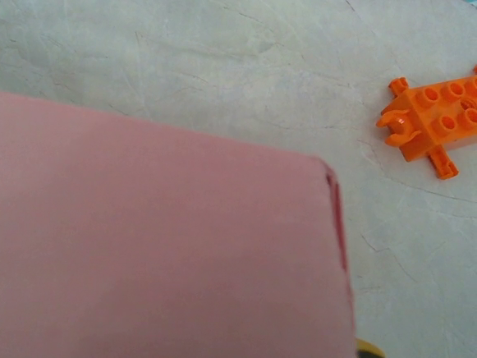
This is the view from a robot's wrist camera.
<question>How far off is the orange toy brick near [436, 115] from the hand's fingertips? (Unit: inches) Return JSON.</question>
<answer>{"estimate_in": 5.8}</answer>
